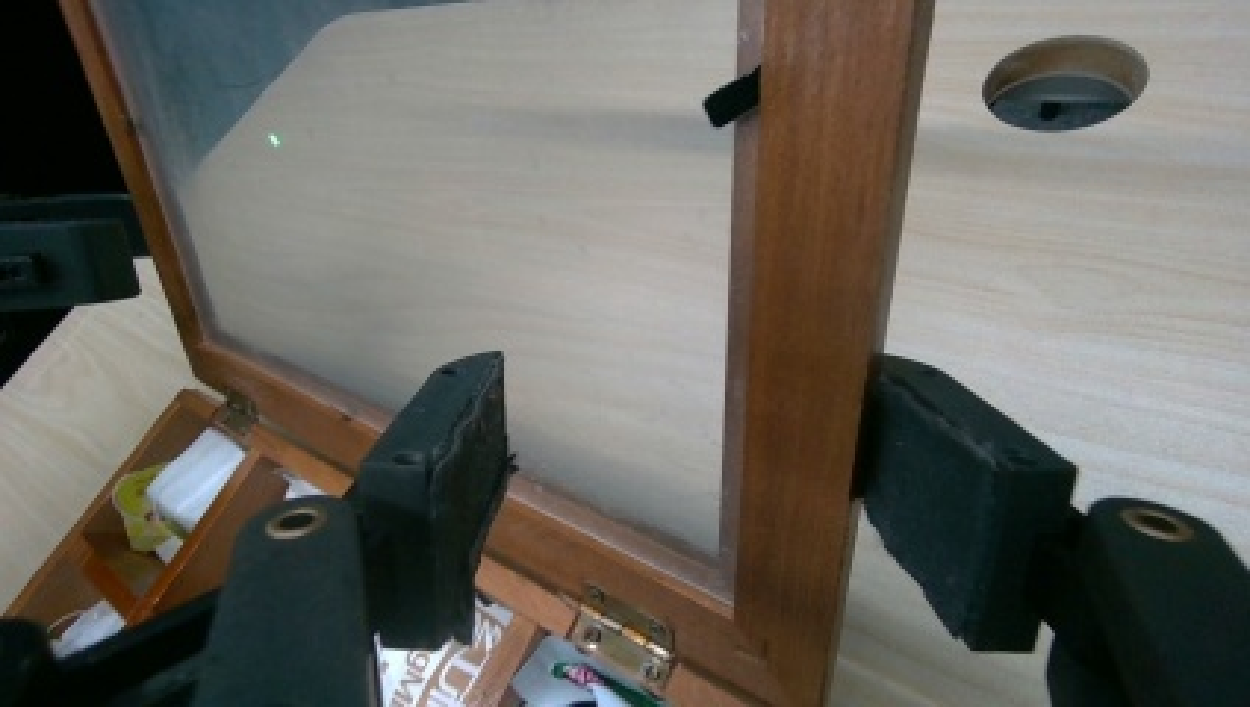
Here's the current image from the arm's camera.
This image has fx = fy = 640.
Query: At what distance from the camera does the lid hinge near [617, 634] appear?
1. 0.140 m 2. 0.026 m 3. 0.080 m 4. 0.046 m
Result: 1
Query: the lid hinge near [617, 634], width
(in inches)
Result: 0.5 in.
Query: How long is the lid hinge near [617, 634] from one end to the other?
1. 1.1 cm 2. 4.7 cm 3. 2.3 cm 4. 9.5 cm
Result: 3
